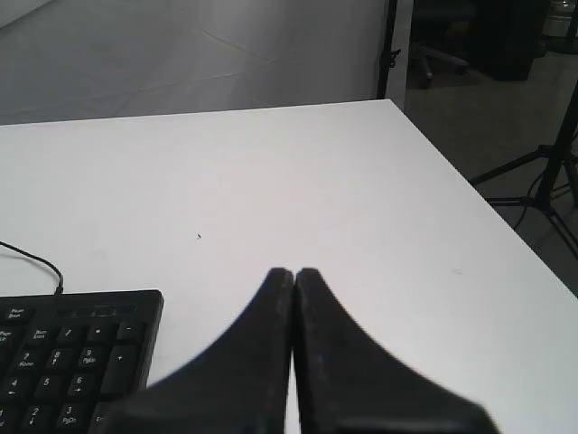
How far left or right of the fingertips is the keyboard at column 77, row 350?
135 millimeters to the left

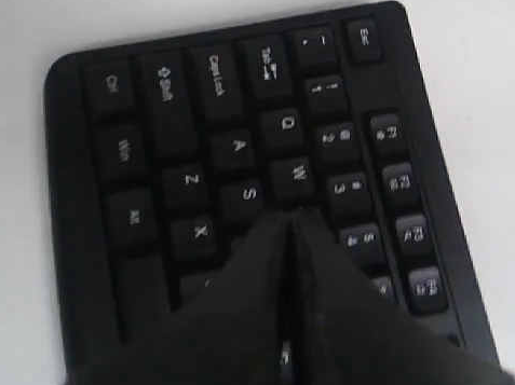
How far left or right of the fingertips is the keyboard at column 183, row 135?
37 millimeters to the left

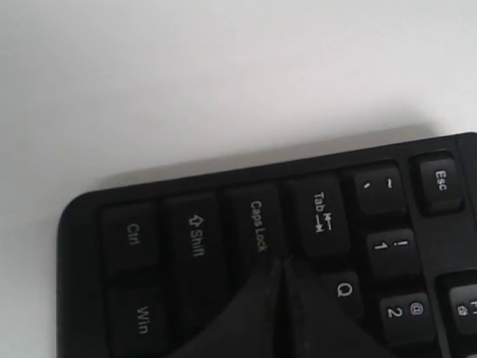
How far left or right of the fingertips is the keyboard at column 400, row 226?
37 millimeters to the right

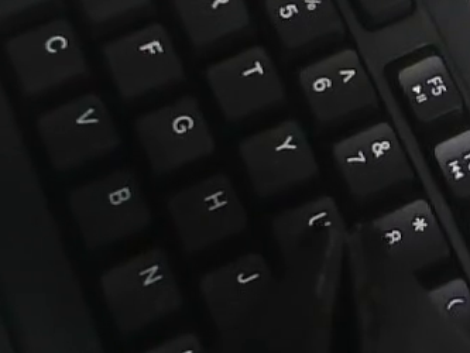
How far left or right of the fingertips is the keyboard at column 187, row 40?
36 millimeters to the left

